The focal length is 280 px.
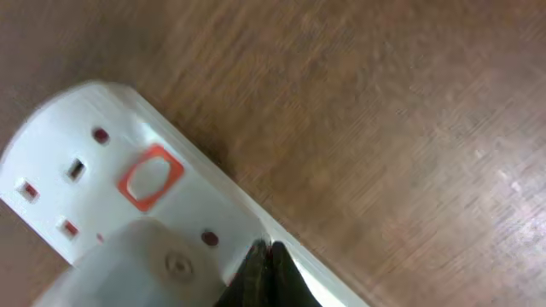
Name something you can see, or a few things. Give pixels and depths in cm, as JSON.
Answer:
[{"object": "red-outlined switch", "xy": [150, 177], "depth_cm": 10.0}]

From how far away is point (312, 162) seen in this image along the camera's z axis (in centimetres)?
11.5

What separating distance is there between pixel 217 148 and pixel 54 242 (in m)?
0.077

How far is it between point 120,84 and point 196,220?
0.243 feet

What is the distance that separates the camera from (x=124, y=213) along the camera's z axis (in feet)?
0.335

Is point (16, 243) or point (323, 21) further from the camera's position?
point (16, 243)

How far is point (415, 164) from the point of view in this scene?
0.108 m

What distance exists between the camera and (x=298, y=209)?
0.391 ft

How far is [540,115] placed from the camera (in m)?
0.099

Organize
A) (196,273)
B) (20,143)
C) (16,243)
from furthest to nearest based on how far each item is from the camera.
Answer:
(16,243) > (20,143) > (196,273)

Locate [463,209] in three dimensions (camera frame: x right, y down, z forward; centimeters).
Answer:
(7.5, 2.2, 10.7)

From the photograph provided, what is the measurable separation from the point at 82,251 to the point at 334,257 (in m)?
0.103

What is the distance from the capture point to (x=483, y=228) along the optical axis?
0.107 meters

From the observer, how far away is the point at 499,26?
0.317ft

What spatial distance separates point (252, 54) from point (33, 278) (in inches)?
6.78

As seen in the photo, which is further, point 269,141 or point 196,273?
point 269,141

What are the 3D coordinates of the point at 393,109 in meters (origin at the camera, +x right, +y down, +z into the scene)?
(0.048, -0.017, 0.107)

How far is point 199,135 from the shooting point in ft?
0.401
